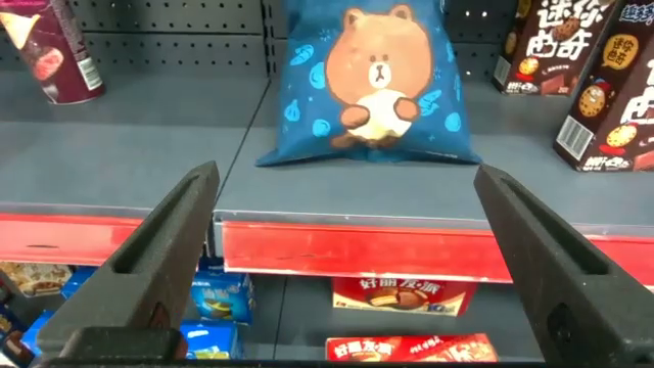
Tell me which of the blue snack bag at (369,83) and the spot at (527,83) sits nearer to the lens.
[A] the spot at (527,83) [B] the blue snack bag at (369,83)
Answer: [B]
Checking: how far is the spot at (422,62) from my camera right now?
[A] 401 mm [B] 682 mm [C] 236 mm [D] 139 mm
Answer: [C]
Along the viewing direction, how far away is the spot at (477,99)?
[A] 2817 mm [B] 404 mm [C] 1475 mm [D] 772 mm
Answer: [B]
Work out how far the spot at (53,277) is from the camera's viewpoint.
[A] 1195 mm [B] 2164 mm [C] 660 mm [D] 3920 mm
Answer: [C]
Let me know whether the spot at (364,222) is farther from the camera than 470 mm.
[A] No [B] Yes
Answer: [A]
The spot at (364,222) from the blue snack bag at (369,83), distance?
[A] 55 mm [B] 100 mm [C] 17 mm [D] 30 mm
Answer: [B]
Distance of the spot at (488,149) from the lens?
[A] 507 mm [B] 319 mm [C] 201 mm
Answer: [B]
